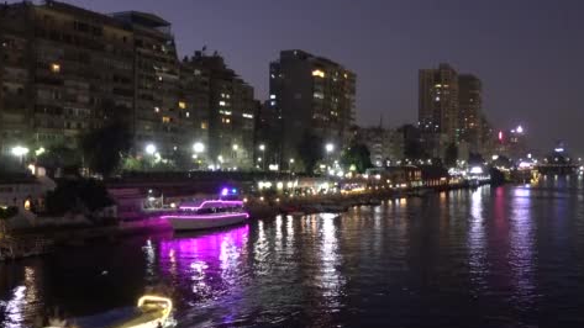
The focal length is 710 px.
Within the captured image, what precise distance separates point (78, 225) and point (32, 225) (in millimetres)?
4388

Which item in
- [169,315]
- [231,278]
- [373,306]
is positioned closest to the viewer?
[169,315]

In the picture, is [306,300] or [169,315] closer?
[169,315]

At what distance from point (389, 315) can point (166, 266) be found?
2019 cm

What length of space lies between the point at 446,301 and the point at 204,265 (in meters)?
19.5

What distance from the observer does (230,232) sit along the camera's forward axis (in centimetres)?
7687

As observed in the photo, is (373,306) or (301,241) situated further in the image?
(301,241)

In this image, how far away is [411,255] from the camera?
195ft

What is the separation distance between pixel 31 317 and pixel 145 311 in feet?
27.0

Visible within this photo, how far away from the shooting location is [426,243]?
68.2m

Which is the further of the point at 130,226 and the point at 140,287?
the point at 130,226

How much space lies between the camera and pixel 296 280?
47.2 m

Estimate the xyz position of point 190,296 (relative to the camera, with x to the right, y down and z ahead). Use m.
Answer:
(-5.95, 7.81, 41.77)

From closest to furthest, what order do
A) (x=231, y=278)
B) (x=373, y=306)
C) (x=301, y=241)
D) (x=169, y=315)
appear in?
1. (x=169, y=315)
2. (x=373, y=306)
3. (x=231, y=278)
4. (x=301, y=241)

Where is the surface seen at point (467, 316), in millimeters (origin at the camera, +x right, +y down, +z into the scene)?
(9337, 8120, 37628)

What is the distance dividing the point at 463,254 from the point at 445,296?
18.8 meters

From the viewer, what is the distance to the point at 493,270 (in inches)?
2046

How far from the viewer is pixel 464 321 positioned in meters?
36.7

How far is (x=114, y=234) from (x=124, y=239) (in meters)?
1.07

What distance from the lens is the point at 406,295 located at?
4288cm

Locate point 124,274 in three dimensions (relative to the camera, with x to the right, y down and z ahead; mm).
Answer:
(-11517, 7581, 48776)

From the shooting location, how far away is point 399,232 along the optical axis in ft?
258

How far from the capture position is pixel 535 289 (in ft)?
148
